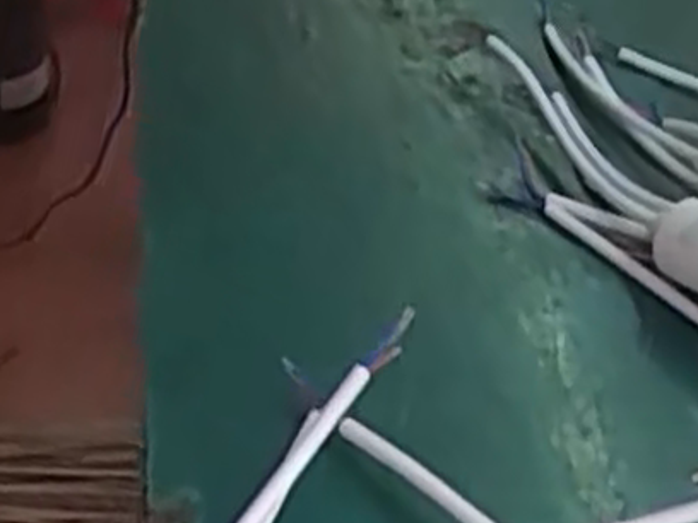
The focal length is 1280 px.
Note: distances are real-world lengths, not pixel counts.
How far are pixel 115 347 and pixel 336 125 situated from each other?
1131mm

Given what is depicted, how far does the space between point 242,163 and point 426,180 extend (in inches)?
2.97

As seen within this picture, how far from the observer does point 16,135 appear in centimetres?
188.5

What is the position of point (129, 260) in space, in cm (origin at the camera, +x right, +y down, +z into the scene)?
(-26.0, -0.2, 160.6)

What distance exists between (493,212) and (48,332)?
1.24 m

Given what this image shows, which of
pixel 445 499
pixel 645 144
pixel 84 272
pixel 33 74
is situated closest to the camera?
pixel 445 499

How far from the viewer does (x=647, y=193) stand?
455 millimetres

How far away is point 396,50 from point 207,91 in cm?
8.2

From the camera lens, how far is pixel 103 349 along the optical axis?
161.6 centimetres

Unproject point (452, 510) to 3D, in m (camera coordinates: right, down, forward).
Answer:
(0.028, 0.066, 0.345)

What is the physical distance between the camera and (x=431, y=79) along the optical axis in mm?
537

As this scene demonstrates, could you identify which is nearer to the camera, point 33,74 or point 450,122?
point 450,122

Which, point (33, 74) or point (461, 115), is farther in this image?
point (33, 74)

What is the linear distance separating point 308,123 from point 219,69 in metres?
0.06

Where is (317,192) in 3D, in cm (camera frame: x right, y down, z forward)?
(-1.1, -2.6, 48.6)

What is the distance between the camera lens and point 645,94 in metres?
0.55

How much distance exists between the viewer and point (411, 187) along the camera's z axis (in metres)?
0.48

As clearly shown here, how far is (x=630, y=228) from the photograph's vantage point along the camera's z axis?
44.5 cm

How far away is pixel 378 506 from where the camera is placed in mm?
349

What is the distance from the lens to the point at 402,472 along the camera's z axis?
0.35m

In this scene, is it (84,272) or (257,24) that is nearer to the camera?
(257,24)

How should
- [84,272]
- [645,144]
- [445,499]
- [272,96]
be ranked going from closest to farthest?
[445,499] < [645,144] < [272,96] < [84,272]

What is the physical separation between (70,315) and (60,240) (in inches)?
3.62
